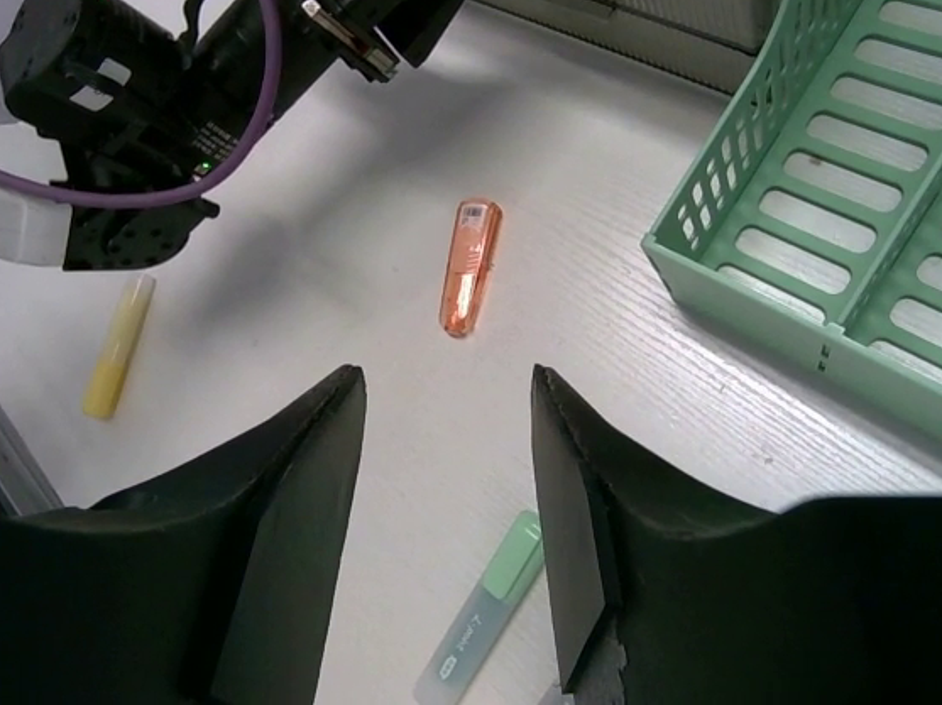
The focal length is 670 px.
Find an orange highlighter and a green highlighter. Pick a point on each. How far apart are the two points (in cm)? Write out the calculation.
Orange highlighter: pixel (477, 227), depth ≈ 40.7 cm
Green highlighter: pixel (514, 568), depth ≈ 34.3 cm
Gap in the image plane ≈ 18.6 cm
Depth gap = 40.7 - 34.3 = 6.4 cm
Total distance = √(gap in the image plane² + depth gap²) = √(18.6² + 6.4²) = 19.7 cm
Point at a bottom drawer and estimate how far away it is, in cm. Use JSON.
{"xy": [672, 49], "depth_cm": 36.4}
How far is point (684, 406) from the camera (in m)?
0.34
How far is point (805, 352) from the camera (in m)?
0.29
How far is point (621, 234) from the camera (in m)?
0.38
